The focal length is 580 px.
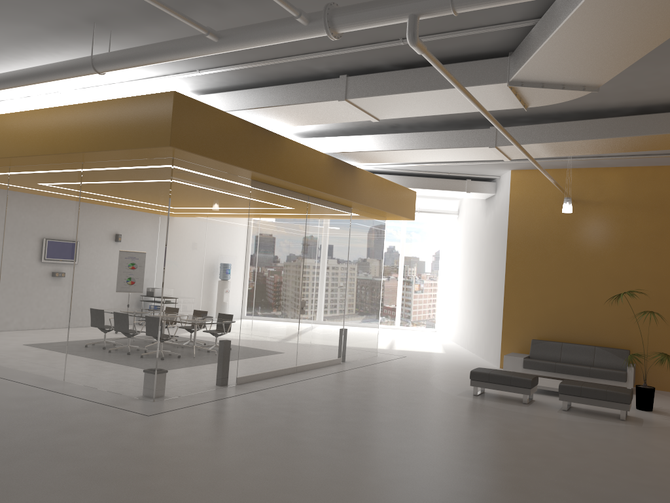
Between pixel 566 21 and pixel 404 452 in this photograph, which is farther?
pixel 404 452

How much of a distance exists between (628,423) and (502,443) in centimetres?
274

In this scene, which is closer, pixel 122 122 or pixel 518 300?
pixel 122 122

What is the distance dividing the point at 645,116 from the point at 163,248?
685 cm

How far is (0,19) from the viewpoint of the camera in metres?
6.65

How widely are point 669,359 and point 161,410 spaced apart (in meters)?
7.66

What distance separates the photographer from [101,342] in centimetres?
830

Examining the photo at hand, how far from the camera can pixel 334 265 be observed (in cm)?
1176

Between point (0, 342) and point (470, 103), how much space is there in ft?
27.0

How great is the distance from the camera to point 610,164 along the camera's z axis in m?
11.9

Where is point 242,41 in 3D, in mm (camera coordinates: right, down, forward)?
(-875, -1982, 5485)

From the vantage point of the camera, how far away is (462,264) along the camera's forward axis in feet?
57.8

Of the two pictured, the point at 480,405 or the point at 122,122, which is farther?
the point at 480,405

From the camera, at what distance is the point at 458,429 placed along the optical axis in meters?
7.36

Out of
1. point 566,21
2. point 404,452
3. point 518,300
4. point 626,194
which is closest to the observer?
point 566,21

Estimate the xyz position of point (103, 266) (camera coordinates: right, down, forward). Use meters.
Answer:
(-3.35, 0.21, 8.38)

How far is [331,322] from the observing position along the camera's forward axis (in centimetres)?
1176

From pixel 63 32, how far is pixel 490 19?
4912 millimetres

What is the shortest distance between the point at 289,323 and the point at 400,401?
2619 mm

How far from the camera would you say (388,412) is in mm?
8061

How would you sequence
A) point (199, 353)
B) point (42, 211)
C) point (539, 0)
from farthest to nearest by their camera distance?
point (42, 211) > point (199, 353) > point (539, 0)

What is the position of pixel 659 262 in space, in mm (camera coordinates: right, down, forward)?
(6525, 217, 11655)

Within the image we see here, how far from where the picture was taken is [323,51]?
6916mm
